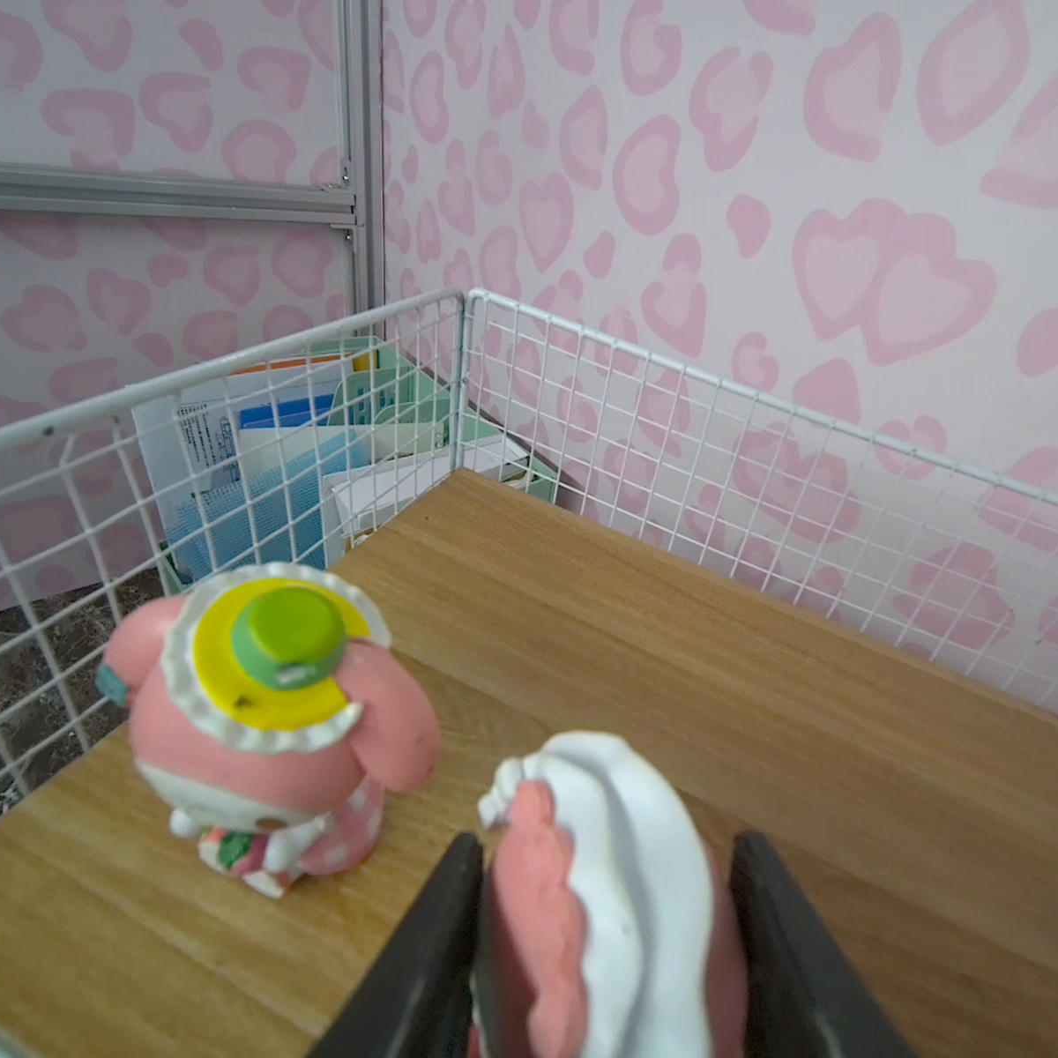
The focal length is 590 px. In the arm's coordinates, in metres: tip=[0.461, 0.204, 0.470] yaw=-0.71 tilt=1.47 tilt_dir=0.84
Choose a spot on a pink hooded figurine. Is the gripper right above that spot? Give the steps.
Pink hooded figurine: at (285, 721)
Spot straight below the gripper: (608, 868)
Gap right in the image ≈ -0.053 m
Gap up in the image ≈ 0.008 m
Image right, in the arm's axes = (cos(yaw), sin(yaw)) = (cos(-0.71), sin(-0.71)) = (0.758, -0.652)
Image up, in the arm's axes = (-sin(yaw), cos(yaw)) = (0.652, 0.758)
Move = gap right × image right + gap up × image up = -0.053 × (0.758, -0.652) + 0.008 × (0.652, 0.758) = (-0.035, 0.041) m
New position = tip + move = (0.461, 0.204) + (-0.035, 0.041) = (0.426, 0.245) m
Length of the move = √((-0.035)² + 0.041²) = 0.054 m
Lined up (within 0.02 m)? 0.054 ≥ 0.02, so no
